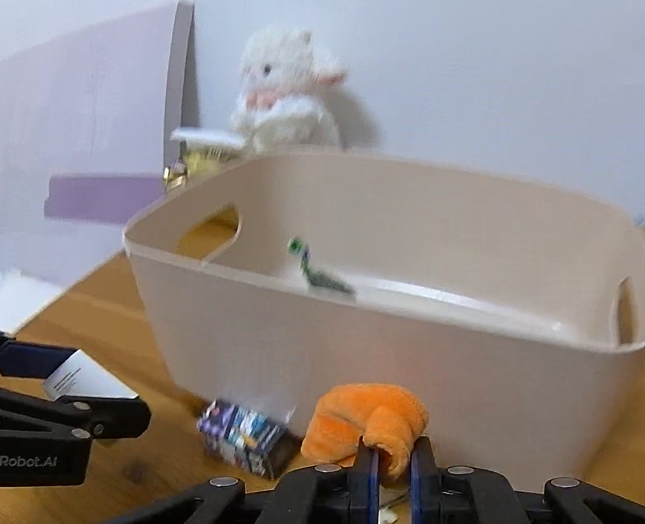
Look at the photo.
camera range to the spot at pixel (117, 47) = 72.0 cm
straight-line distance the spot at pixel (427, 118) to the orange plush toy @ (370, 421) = 58.0 cm
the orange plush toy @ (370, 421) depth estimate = 12.4 cm
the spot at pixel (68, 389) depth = 21.8 cm
